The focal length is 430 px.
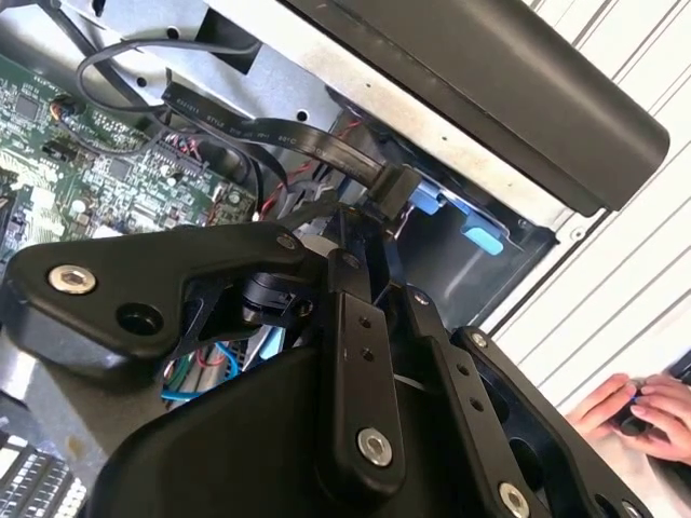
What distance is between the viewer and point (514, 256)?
0.556 ft

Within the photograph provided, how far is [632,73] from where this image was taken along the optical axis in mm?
279

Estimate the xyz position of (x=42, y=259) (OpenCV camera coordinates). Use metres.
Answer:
(-0.049, 0.000, 0.069)

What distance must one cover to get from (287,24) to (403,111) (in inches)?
1.57

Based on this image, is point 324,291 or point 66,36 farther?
point 66,36

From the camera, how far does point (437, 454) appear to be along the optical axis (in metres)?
0.079

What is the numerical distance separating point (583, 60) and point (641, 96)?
0.681 ft

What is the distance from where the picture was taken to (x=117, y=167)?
0.908ft

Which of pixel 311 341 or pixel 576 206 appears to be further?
pixel 576 206

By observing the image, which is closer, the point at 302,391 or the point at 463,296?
the point at 302,391

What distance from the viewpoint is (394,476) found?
2.49 inches

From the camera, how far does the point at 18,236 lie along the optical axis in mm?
296

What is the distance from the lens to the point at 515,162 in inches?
5.34

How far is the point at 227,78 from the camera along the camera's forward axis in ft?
0.605

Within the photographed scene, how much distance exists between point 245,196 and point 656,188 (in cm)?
30.4

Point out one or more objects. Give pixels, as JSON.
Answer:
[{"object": "flat black wire", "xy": [271, 132]}]

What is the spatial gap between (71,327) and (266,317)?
0.170ft

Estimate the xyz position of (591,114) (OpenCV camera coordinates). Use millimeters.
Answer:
(77, -44, 131)
